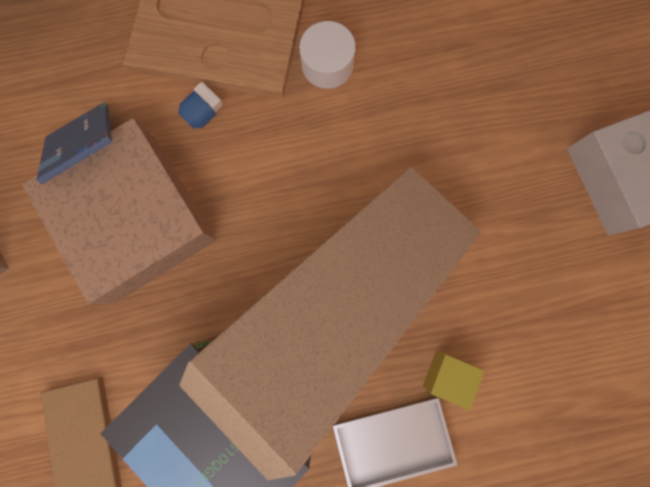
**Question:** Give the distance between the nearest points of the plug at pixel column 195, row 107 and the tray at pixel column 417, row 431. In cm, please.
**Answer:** 25.6

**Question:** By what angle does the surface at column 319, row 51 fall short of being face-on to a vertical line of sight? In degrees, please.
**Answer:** 0

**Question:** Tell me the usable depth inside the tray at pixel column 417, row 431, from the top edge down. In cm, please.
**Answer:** 0.8

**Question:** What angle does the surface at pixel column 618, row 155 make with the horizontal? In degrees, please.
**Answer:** 0

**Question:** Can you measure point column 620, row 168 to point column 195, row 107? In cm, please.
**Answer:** 32.3

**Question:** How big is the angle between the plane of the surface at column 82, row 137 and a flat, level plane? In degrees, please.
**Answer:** 41

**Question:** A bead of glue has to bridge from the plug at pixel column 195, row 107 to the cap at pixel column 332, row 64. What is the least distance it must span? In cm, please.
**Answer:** 7.2

